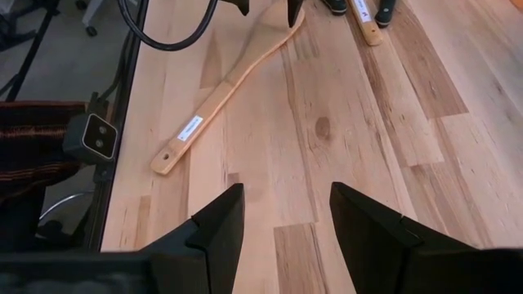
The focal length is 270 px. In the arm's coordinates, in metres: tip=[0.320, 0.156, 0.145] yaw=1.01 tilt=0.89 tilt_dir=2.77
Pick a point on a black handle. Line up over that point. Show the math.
Black handle: at (384, 15)
Where the gripper would land: (317, 247)
Gap right in the image ≈ 0.113 m
Gap up in the image ≈ 0.283 m
Image right, in the arm's axes = (cos(yaw), sin(yaw)) = (cos(1.01), sin(1.01)) = (0.532, 0.847)
Image up, in the arm's axes = (-sin(yaw), cos(yaw)) = (-0.847, 0.532)
Move = gap right × image right + gap up × image up = 0.113 × (0.532, 0.847) + 0.283 × (-0.847, 0.532) = (-0.180, 0.246) m
Target = tip + move = (0.320, 0.156) + (-0.180, 0.246) = (0.140, 0.402) m
Length of the move = √((-0.180)² + 0.246²) = 0.305 m
Lined up to begin with (within 0.02 m)? 0.305 ≥ 0.02, so no
